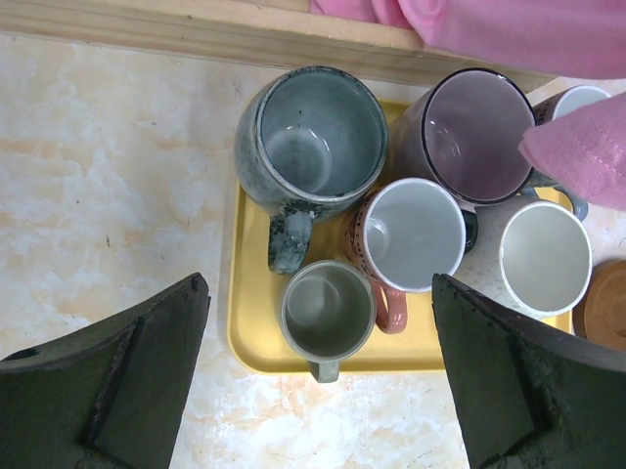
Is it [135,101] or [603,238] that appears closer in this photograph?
[135,101]

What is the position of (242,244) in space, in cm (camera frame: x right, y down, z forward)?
(-5.7, 0.7, 28.9)

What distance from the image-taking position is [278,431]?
0.29 meters

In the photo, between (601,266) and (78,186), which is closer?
(78,186)

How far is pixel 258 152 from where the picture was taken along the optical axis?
208 millimetres

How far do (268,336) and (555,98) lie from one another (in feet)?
0.88

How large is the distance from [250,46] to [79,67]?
0.12 metres

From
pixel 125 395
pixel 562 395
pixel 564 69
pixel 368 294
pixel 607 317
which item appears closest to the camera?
pixel 562 395

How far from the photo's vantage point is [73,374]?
0.07 meters

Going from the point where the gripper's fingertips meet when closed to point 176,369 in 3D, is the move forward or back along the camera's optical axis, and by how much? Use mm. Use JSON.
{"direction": "back", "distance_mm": 30}

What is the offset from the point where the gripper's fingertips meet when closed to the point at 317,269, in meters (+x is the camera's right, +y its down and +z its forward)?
(-0.001, 0.005, 0.121)

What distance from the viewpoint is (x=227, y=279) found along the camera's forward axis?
287mm

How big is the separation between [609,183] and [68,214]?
30.2 cm

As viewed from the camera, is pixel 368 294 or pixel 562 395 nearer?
pixel 562 395

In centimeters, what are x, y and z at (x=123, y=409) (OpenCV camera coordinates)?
(-4.6, 4.1, 8.9)

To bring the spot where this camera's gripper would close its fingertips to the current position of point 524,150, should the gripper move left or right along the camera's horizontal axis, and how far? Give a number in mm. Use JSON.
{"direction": "right", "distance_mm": 74}

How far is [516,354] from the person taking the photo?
0.264 ft

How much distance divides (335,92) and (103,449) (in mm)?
222

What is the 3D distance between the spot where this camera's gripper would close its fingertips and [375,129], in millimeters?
127

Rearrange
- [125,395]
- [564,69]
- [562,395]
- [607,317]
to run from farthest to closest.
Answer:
1. [607,317]
2. [564,69]
3. [125,395]
4. [562,395]

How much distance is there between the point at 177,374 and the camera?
0.12 meters

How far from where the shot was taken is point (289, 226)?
0.22 metres

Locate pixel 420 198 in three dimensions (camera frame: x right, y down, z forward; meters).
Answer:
(0.067, -0.024, 0.249)

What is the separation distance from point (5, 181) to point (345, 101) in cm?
23.4

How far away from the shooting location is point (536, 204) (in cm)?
25.5

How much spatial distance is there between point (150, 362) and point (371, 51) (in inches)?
10.09

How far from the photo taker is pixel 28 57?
0.858 feet
